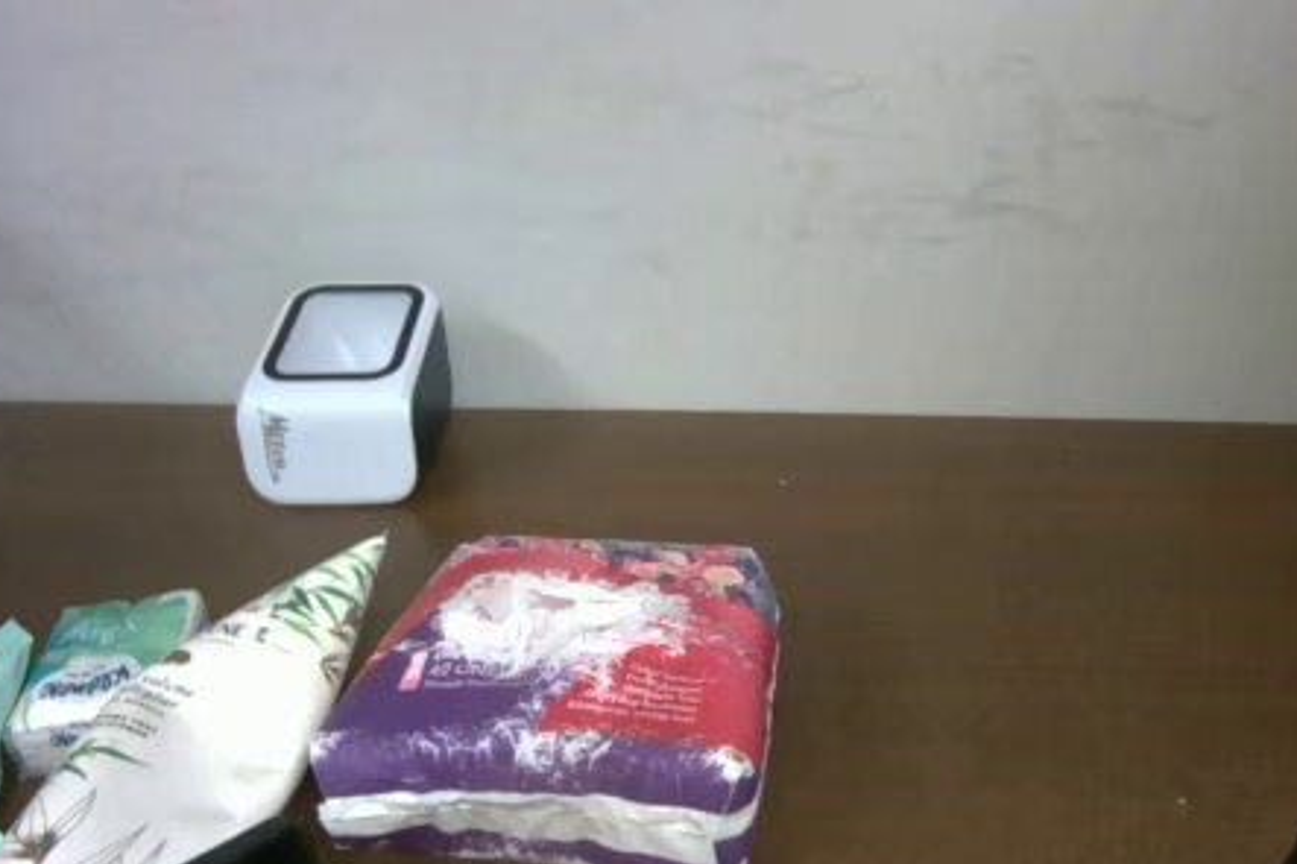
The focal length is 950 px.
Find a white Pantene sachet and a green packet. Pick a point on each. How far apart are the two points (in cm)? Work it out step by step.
White Pantene sachet: pixel (185, 774), depth: about 28.9 cm
Green packet: pixel (112, 639), depth: about 35.5 cm
Offset in the image plane: about 7.8 cm
Depth offset = 35.5 - 28.9 = 6.6 cm
Distance = sqrt(offset in the image plane^2 + depth offset^2) = sqrt(7.8^2 + 6.6^2) = 10.2 cm
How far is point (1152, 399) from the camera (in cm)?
63.1
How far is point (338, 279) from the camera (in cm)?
59.5
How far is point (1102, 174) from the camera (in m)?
0.56
